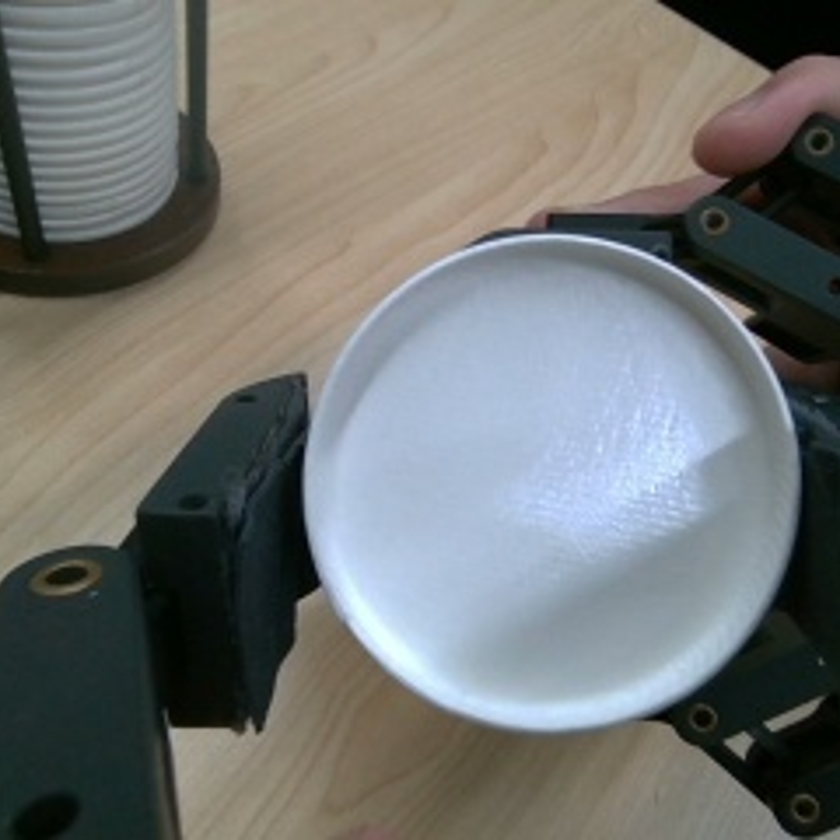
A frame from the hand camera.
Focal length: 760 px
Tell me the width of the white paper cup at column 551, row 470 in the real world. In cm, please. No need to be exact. 5 centimetres.
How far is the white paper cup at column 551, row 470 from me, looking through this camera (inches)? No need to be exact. 3 inches.
